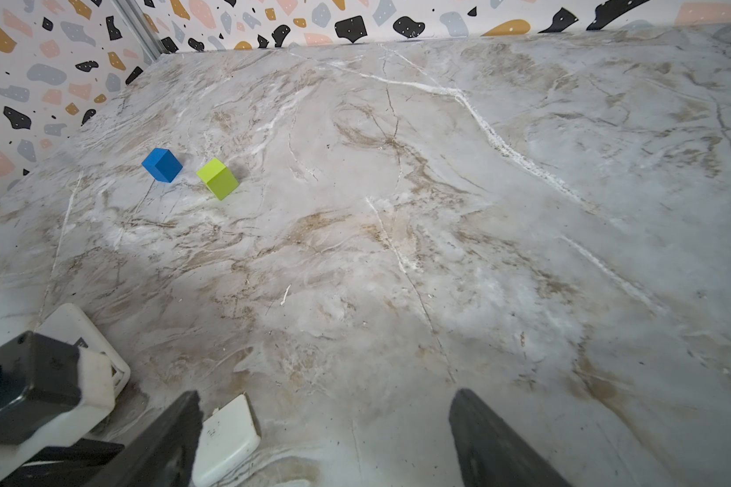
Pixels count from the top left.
Centering the tool tip on the blue cube located at (x=162, y=165) calls for a sideways translation of 8.3in left.
In the pointing direction, the distance still to close between the jaws and the green cube located at (x=215, y=172) is 10.7in.
The horizontal offset in the image from the tool tip to the green cube located at (x=215, y=172) is 4.8in left.
